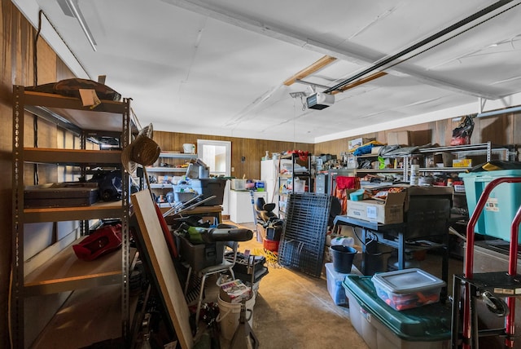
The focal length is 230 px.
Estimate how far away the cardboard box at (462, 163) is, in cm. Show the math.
Edges: (452, 163), (471, 162)
Actual size: about 30.3 cm
Size in pixels = sqrt((471 - 452)^2 + (163 - 162)^2) = 19 px
Distance from the camera = focal length * actual size / size in pixels = 230 * 30.3 / 19 = 366.8 cm
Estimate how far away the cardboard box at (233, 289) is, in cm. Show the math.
Edges: (219, 291), (251, 291)
Actual size: about 22.0 cm
Size in pixels = 251 - 219 = 32 px
Distance from the camera = focal length * actual size / size in pixels = 230 * 22.0 / 32 = 158.1 cm
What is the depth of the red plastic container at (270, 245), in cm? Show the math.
Edges: (262, 244), (279, 244)
Actual size: about 24.0 cm
Size in pixels = 279 - 262 = 17 px
Distance from the camera = focal length * actual size / size in pixels = 230 * 24.0 / 17 = 324.7 cm
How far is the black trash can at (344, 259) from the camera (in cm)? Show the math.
Edges: (342, 245), (342, 273)
Actual size: about 26.7 cm
Size in pixels = 273 - 245 = 28 px
Distance from the camera = focal length * actual size / size in pixels = 230 * 26.7 / 28 = 219.3 cm
